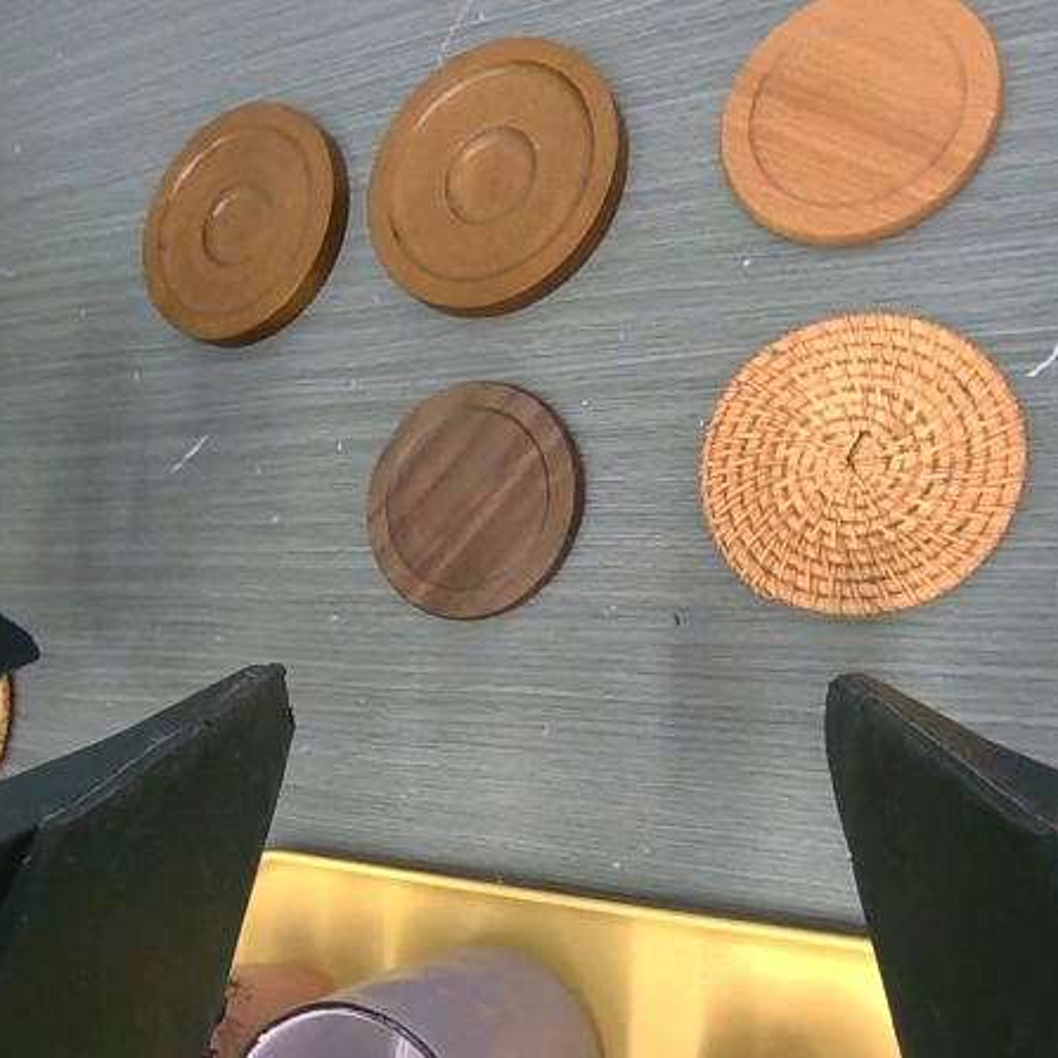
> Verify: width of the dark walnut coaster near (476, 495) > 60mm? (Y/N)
Y
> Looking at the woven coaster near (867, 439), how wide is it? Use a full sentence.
A gripper closing on the woven coaster near (867, 439) needs an opening of about 97mm.
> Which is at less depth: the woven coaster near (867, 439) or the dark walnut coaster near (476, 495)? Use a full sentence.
Comparing the woven coaster near (867, 439) with the dark walnut coaster near (476, 495), the nearer to the camera is the woven coaster.
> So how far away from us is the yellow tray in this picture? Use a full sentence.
The z-distance from the camera to the yellow tray is 292mm.
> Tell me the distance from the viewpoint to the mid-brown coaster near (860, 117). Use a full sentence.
As far as I can tell, the mid-brown coaster near (860, 117) is 303mm from the camera.
